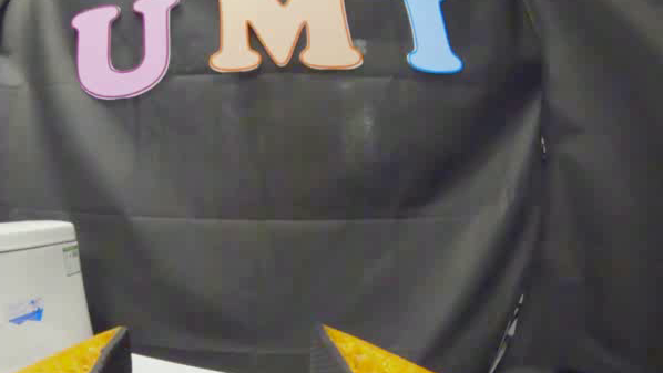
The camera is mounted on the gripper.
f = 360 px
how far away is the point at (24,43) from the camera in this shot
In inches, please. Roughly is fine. 25in
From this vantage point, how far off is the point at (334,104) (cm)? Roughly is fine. 80cm
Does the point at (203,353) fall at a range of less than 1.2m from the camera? Yes
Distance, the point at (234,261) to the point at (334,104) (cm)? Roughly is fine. 46cm
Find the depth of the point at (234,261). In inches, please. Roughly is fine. 30in
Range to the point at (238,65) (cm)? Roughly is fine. 75cm
